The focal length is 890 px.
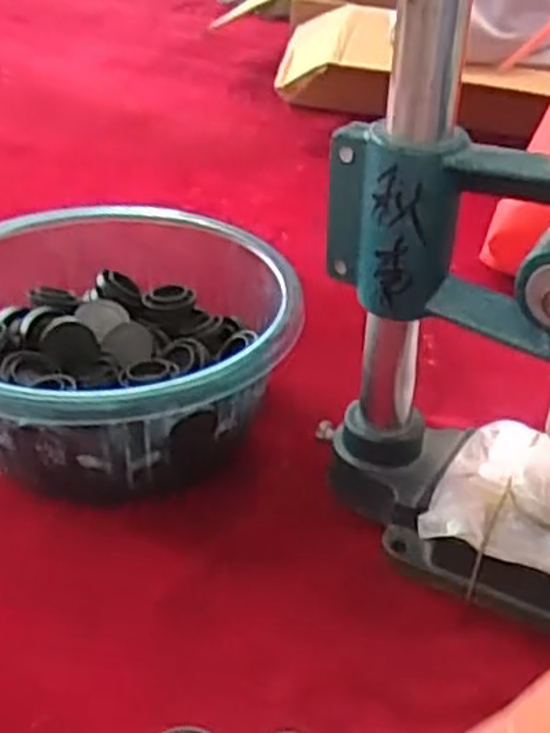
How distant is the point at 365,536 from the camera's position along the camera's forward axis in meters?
0.470

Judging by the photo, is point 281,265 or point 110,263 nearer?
point 281,265

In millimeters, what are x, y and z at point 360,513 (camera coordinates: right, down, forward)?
(47, 81, 482)

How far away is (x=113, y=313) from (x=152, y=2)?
3.527ft

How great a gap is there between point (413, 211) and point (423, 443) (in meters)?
0.150

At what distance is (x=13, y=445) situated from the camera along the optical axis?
0.466m

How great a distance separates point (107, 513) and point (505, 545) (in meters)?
0.212

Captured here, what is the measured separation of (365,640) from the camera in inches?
16.02

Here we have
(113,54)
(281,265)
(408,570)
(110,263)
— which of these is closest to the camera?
(408,570)

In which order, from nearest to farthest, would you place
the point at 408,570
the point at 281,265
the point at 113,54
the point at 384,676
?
the point at 384,676 < the point at 408,570 < the point at 281,265 < the point at 113,54

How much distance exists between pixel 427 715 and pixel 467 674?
0.098 feet

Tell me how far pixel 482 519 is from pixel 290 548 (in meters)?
0.101

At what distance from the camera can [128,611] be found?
1.388 feet

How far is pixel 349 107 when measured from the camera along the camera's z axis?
40.11 inches

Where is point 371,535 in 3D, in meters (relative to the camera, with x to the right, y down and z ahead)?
(0.052, 0.091, 0.471)

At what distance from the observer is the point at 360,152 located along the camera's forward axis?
0.405 meters

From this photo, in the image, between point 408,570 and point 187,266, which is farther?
point 187,266

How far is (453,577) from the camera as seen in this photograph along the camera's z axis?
1.427 feet

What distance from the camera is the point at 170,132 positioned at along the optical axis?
0.982 meters

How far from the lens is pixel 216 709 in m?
0.374

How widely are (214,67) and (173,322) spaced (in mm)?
708

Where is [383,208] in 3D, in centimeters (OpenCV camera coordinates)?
(4.8, -7.0, 39.7)

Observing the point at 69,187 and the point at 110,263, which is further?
the point at 69,187
